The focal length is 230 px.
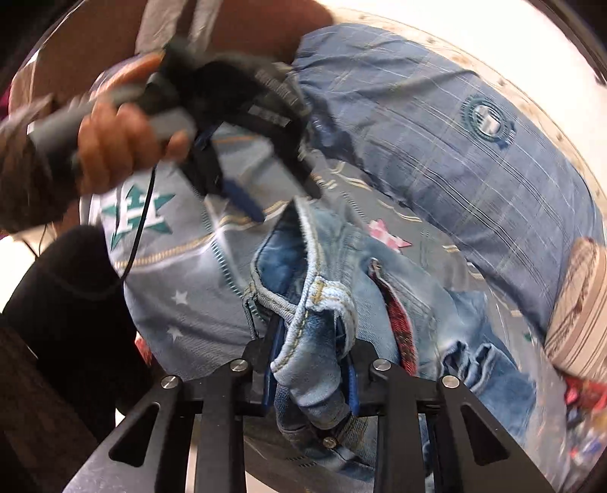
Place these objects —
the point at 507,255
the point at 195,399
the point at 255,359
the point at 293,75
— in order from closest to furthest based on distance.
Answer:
the point at 195,399 < the point at 255,359 < the point at 507,255 < the point at 293,75

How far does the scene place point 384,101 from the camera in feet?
1.454

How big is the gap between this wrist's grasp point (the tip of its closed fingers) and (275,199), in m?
0.151

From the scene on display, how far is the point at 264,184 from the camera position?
0.252 m

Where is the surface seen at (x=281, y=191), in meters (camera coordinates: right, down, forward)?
(-0.028, -0.077, 0.254)

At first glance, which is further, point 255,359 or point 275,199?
point 275,199

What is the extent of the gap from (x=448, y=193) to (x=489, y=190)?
111 millimetres

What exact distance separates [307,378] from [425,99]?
0.619m

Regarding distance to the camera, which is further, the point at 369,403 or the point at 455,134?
the point at 455,134

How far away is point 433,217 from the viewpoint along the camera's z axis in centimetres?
47.1

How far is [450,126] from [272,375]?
605 millimetres

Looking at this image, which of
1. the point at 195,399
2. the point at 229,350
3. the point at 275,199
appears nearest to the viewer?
the point at 195,399

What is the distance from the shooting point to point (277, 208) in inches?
8.90

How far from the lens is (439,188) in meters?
0.449

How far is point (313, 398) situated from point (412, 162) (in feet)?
1.721

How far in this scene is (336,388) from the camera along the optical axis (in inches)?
3.52

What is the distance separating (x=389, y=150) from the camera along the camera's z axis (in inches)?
18.56

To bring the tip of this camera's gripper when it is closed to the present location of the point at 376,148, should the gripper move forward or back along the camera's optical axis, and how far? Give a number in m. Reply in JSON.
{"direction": "forward", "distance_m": 0.350}

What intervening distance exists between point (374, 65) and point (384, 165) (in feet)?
0.956

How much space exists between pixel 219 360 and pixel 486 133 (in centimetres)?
66.3

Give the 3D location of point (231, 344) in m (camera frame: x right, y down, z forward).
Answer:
(-0.046, 0.052, 0.132)

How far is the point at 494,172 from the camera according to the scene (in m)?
0.389

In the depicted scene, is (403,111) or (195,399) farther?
(403,111)

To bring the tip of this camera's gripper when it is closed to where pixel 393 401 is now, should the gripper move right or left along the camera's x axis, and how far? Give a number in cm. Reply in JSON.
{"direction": "right", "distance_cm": 2.6}

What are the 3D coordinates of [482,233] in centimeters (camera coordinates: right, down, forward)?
(41.0, -6.2, 42.6)

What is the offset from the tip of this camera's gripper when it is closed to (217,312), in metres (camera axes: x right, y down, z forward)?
(-0.058, -0.003, 0.010)

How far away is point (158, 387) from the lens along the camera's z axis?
6.1cm
